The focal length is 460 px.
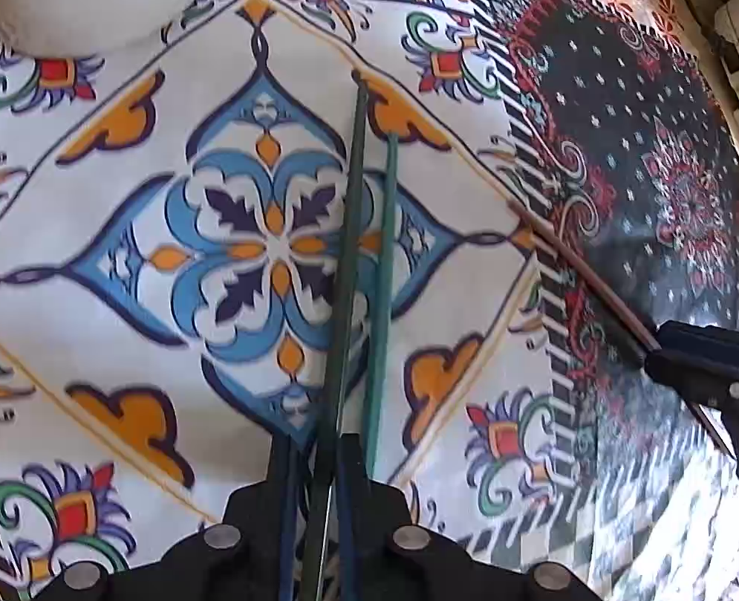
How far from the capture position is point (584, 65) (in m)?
0.197

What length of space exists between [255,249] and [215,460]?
0.200 feet

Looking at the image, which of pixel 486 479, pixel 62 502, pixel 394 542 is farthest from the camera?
pixel 486 479

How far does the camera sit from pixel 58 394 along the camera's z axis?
0.102 meters

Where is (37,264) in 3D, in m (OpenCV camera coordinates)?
(-0.092, -0.012, 0.103)

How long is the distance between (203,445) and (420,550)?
0.228ft

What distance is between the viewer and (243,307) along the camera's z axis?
0.407 feet

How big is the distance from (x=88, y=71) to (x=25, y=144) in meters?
0.032

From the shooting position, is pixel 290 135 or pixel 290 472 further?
pixel 290 135

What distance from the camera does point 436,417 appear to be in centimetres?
14.1

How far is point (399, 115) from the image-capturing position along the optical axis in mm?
150

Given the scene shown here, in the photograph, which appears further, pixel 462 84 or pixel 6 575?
pixel 462 84

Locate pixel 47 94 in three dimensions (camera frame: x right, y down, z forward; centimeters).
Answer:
(-9.9, -6.9, 10.8)

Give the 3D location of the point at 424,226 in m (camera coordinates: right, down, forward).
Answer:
(0.018, -0.024, 0.147)

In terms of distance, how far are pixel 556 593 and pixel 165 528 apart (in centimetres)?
10.3

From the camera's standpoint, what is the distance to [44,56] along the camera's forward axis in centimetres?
10.6

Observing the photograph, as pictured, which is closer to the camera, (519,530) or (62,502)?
(62,502)

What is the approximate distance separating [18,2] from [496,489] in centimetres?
21.8

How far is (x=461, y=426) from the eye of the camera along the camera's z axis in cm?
14.4

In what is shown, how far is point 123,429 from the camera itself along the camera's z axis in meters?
0.107

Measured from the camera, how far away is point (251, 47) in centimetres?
13.4

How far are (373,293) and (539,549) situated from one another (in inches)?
4.75

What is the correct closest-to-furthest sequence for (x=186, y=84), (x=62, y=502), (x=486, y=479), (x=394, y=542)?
1. (x=394, y=542)
2. (x=62, y=502)
3. (x=186, y=84)
4. (x=486, y=479)
